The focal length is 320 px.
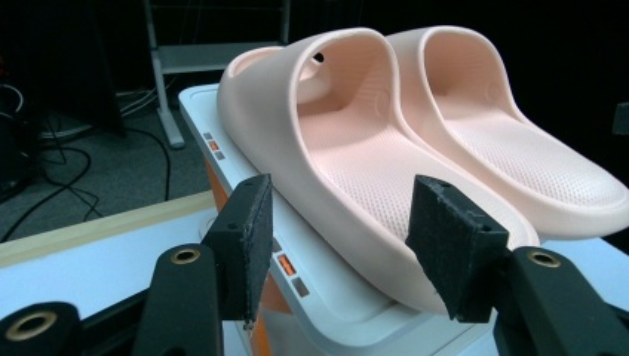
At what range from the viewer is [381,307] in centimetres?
13.9

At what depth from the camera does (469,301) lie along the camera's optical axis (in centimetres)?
7.4

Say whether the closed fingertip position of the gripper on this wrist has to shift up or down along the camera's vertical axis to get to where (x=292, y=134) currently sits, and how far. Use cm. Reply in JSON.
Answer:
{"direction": "up", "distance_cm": 3.0}

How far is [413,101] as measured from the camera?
21.6cm

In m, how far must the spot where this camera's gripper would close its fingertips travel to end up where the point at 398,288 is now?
0.048

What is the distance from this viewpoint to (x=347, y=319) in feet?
0.435

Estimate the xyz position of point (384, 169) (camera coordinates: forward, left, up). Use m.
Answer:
(0.169, -0.037, 0.004)

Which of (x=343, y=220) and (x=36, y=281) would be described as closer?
(x=343, y=220)

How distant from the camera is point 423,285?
12.6 centimetres

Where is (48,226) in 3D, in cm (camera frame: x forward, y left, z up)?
(118.8, 99.1, -17.8)

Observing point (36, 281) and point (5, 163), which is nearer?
point (36, 281)

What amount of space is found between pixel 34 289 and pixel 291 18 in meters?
2.182

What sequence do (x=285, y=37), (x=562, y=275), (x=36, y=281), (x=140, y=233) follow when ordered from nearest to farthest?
(x=562, y=275) → (x=36, y=281) → (x=140, y=233) → (x=285, y=37)

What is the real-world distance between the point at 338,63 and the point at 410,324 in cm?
18.6

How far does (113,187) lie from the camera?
1.387 meters

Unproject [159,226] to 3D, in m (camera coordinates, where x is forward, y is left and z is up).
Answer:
(0.381, 0.184, -0.057)

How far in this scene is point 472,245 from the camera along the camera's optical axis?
70 mm

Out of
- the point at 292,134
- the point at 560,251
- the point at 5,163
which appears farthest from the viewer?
the point at 5,163

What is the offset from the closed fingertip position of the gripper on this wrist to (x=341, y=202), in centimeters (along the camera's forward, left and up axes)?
(3.1, -0.3, -0.3)

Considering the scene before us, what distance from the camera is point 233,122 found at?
21.2 cm

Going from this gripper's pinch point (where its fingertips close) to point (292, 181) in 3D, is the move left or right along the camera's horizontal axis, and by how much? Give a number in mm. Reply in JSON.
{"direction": "left", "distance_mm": 21}

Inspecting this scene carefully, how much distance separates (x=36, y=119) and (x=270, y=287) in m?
1.867

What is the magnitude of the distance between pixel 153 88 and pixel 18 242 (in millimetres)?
1911

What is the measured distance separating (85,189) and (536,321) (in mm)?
1652

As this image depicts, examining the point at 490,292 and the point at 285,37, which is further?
the point at 285,37

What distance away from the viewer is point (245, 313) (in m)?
0.074

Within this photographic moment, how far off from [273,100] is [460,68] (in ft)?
0.561
